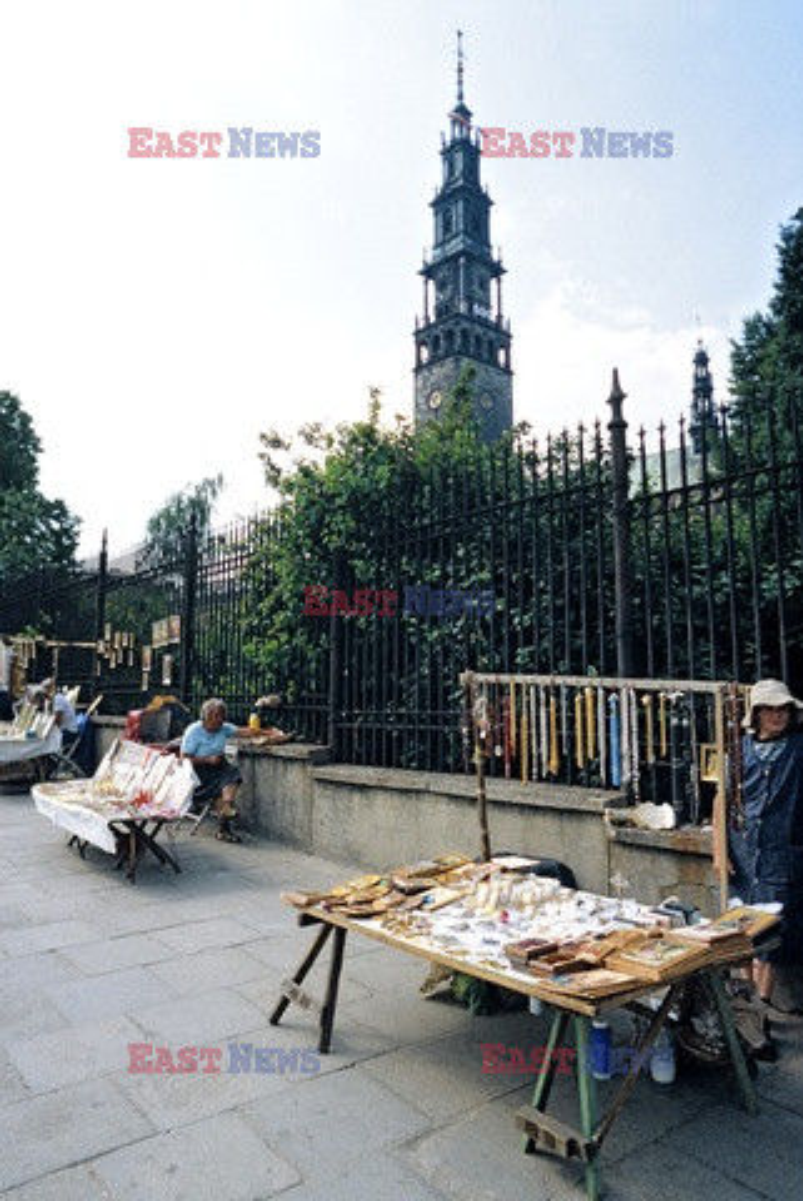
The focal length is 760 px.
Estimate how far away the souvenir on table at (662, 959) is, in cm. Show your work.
Opposite edges: (605, 959), (701, 959)
Real size ≈ 32.0 cm
Size in the image = 701 - 605 = 96 px
Distance from the camera = focal length · real size / size in the image = 760 · 32.0 / 96 = 253.3 cm
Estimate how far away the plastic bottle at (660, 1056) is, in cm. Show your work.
Opposite edges: (663, 1027), (663, 1085)
Real size ≈ 23.1 cm
Size in the image = 1085 - 1027 = 58 px
Distance from the camera = focal length · real size / size in the image = 760 · 23.1 / 58 = 302.7 cm
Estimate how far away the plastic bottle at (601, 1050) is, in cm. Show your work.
Opposite edges: (600, 1019), (601, 1081)
Real size ≈ 25.0 cm
Size in the image = √((601 - 600)² + (1081 - 1019)²) = 62 px
Distance from the camera = focal length · real size / size in the image = 760 · 25.0 / 62 = 306.5 cm
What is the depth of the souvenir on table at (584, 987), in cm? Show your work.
Opposite edges: (548, 992), (633, 977)
Real size ≈ 27.5 cm
Size in the image = √((633 - 548)² + (992 - 977)²) = 86 px
Distance from the camera = focal length · real size / size in the image = 760 · 27.5 / 86 = 243.0 cm
